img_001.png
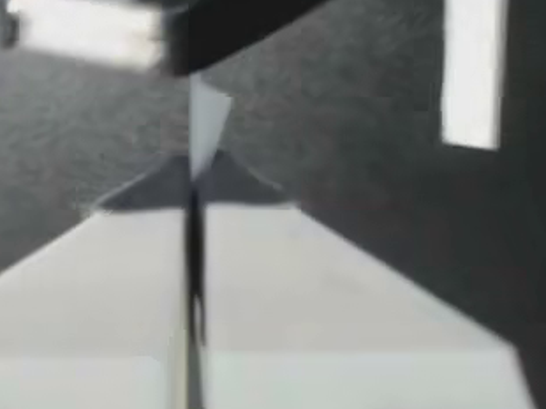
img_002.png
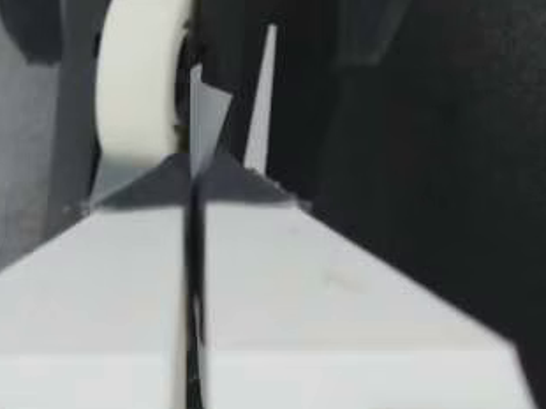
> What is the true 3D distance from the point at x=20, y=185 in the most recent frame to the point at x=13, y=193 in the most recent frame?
0.003 m
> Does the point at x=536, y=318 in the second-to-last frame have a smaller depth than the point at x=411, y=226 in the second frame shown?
yes
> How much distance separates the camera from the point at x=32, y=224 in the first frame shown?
0.266 m
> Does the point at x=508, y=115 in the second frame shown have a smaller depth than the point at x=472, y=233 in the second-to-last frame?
no
